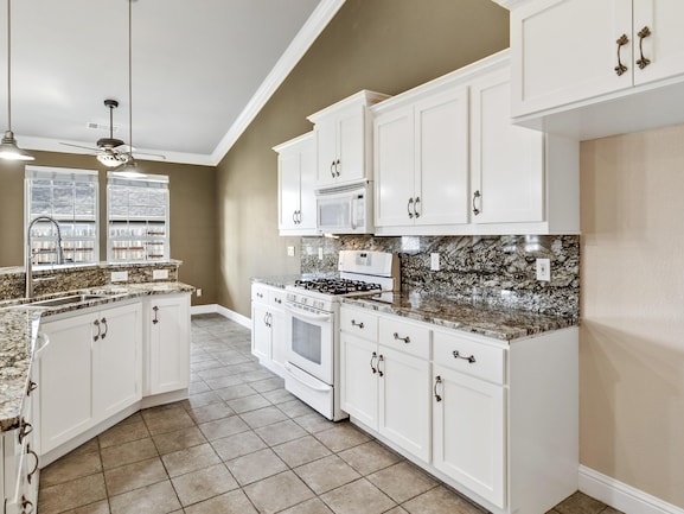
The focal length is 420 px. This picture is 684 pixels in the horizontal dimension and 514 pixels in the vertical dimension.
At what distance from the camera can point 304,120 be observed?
485cm

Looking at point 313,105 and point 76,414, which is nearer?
point 76,414

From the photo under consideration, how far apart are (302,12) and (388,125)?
218cm

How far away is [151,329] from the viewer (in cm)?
341

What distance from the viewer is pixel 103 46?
4.27m

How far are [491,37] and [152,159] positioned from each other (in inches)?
229

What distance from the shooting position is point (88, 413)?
279 centimetres

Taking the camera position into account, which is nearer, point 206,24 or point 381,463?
point 381,463

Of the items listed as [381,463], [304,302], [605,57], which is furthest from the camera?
[304,302]

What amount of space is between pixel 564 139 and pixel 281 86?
3976mm

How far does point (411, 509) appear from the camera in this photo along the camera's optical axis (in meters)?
2.15

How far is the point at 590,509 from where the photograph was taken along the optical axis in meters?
2.14

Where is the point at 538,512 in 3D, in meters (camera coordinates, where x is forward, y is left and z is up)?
(2.09, -0.97, -1.26)

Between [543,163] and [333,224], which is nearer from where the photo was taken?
[543,163]

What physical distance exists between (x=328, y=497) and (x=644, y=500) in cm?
155

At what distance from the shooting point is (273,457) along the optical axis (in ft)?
8.74

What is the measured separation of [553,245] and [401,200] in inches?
40.1

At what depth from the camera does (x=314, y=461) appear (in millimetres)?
2617

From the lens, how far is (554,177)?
211 centimetres

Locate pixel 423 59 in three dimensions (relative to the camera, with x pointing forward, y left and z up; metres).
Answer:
(3.27, -0.63, 1.52)

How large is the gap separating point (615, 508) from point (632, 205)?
153cm

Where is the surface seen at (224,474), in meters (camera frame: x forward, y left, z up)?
(2.48, 0.69, -1.27)

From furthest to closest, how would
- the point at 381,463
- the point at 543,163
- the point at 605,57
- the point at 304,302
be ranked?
the point at 304,302
the point at 381,463
the point at 543,163
the point at 605,57
